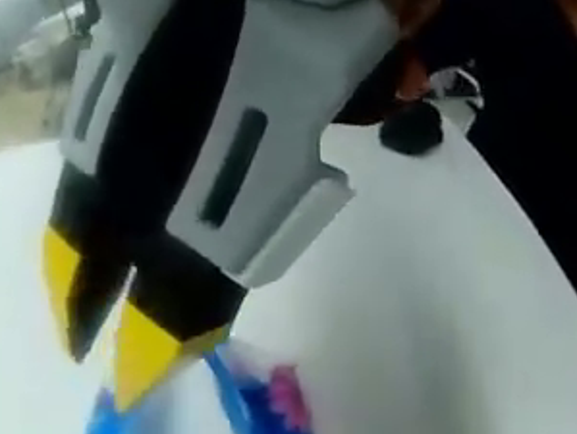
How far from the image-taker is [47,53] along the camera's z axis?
5.670ft

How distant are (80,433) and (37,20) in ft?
14.590

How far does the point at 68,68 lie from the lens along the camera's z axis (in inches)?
71.54

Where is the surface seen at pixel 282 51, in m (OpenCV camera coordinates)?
(-0.001, -0.033, 0.076)

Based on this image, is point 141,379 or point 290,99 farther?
point 141,379

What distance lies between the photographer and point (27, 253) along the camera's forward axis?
285 millimetres

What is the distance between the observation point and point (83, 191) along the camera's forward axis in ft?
0.356

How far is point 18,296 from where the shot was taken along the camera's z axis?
250mm

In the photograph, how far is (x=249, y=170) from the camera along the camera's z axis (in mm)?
84

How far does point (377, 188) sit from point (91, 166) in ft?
0.911

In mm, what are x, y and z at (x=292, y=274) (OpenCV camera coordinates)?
(3, 38, 268)

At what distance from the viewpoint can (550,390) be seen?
19.7 cm

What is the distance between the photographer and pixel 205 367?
211 millimetres

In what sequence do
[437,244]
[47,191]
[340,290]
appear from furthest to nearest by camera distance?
1. [47,191]
2. [437,244]
3. [340,290]

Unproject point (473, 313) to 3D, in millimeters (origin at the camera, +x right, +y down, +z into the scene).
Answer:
(123, 59, 245)

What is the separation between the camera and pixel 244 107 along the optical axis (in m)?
0.083

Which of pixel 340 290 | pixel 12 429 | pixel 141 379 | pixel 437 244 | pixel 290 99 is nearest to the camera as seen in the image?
pixel 290 99

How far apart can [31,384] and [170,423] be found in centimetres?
9.6

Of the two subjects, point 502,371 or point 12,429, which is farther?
point 502,371

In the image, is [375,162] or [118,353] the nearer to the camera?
[118,353]

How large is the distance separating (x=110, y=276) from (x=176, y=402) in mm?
109

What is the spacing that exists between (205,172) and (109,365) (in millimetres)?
177

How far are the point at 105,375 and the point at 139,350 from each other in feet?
0.437
